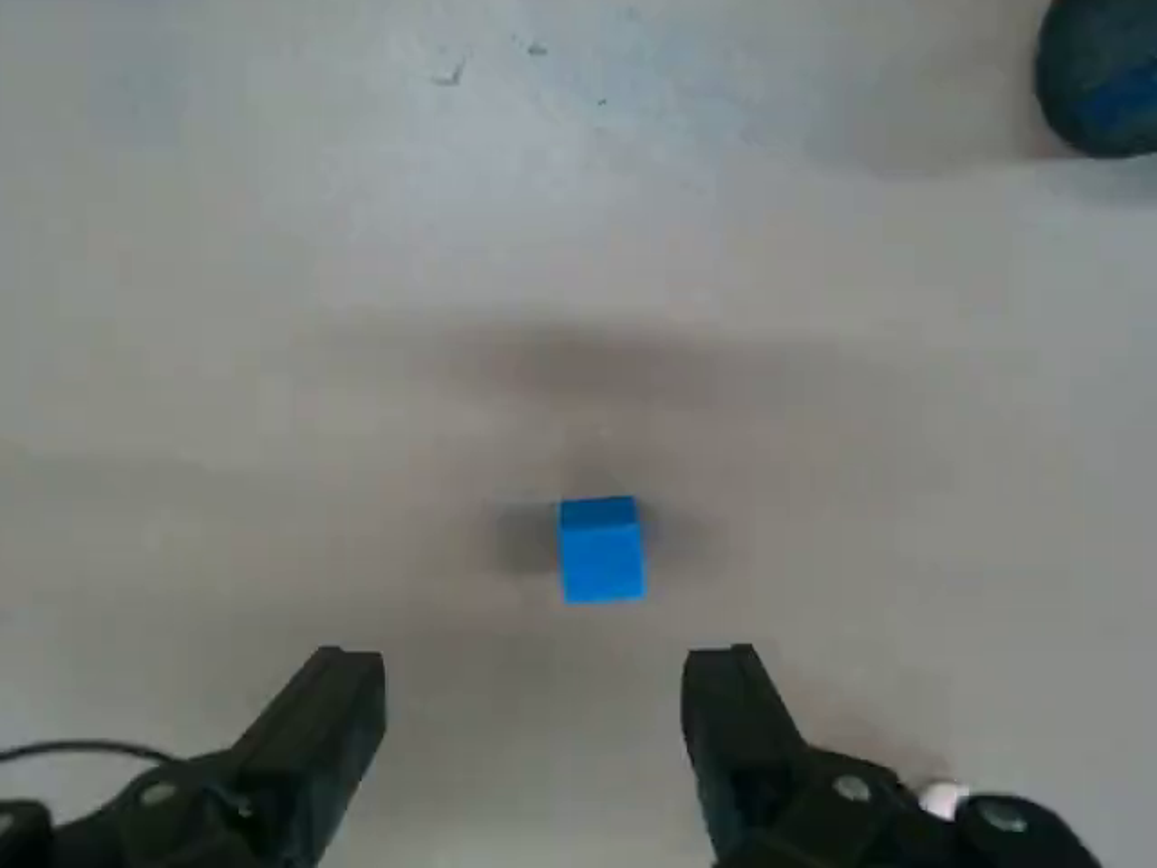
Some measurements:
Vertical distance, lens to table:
0.31 m.
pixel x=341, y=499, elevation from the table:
0.00 m.
